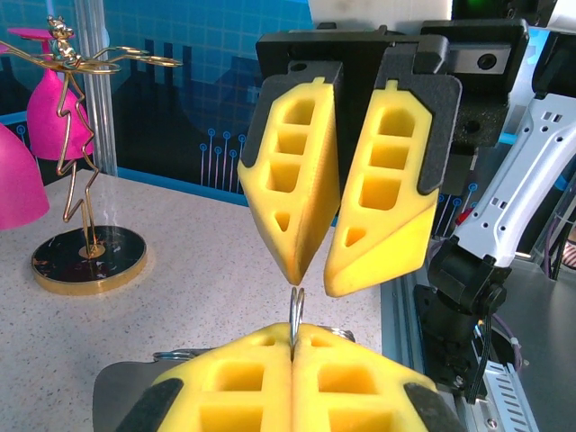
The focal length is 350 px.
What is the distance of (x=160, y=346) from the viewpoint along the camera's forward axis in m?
0.422

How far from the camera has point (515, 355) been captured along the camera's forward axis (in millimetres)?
481

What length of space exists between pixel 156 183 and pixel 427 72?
0.825m

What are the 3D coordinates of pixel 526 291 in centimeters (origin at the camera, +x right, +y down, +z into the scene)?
(43.3, 13.7, 62.9)

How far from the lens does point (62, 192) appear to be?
717 mm

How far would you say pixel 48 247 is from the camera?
0.522 metres

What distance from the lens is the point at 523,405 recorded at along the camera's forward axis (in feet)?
1.365

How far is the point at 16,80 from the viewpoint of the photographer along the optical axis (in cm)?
62.7

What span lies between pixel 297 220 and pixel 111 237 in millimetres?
553

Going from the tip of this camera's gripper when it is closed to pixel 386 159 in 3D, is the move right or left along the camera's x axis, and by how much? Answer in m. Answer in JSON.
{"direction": "right", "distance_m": 0.028}

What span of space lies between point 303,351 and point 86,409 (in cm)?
37.6

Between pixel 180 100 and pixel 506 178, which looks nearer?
pixel 506 178

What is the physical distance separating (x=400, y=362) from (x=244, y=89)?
0.586 m

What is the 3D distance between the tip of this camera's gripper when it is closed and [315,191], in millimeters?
45

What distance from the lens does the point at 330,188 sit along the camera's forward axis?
13.0cm

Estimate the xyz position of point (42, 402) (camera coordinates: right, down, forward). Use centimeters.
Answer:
(-24.4, 18.7, 34.6)

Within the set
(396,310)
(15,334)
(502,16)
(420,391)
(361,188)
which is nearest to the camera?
(420,391)

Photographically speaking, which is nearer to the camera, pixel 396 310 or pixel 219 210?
pixel 396 310

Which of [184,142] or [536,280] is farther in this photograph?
[184,142]

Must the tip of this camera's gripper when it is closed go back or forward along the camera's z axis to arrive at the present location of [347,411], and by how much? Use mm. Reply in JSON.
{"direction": "back", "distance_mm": 34}

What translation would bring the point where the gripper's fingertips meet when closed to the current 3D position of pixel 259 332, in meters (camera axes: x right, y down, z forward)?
(-0.008, -0.006, -0.009)

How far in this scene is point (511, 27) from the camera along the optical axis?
0.114 m

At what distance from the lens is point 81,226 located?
61.9 cm

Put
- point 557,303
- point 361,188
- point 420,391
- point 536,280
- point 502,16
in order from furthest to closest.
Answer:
point 536,280
point 557,303
point 502,16
point 361,188
point 420,391

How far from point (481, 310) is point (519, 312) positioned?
8.27 inches

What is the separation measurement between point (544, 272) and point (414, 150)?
77.1cm

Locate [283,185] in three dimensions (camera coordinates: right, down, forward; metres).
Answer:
(-0.001, -0.010, 0.114)
